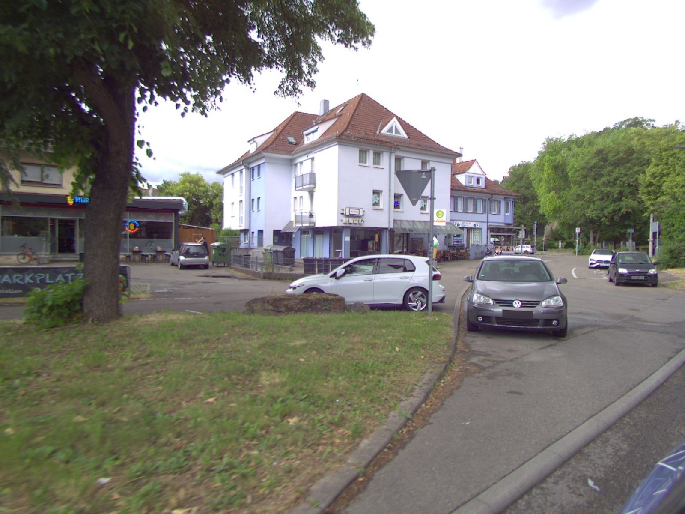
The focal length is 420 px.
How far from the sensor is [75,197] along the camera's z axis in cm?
794

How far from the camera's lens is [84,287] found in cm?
772

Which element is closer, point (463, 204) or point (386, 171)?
point (386, 171)

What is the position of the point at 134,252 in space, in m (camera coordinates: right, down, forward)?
(-13.67, -0.29, 27.51)

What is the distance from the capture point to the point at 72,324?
7322mm

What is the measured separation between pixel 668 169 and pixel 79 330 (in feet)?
136

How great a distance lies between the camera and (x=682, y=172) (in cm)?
3305

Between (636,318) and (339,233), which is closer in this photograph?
(636,318)

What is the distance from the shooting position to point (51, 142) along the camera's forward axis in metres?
8.94

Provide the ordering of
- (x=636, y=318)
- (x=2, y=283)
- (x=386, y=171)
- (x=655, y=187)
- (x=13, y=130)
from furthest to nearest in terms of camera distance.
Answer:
(x=655, y=187)
(x=386, y=171)
(x=2, y=283)
(x=636, y=318)
(x=13, y=130)

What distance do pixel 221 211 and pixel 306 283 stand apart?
4086 centimetres

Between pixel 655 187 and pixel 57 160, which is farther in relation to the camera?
pixel 655 187

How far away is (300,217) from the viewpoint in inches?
1356

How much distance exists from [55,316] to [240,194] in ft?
111

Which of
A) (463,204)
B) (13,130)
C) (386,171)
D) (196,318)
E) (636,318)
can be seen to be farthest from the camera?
(463,204)

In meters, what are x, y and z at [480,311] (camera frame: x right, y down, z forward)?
(2.50, 0.95, 7.80)

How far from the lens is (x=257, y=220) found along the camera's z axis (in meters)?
38.2

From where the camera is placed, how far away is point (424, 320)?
26.0 ft

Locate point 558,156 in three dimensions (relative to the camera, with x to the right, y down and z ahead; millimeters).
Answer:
(38376, -17125, 76575)

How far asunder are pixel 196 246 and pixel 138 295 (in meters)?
12.7

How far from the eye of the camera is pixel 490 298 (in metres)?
7.97

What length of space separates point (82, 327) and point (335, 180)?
23806mm

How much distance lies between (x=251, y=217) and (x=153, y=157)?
103ft
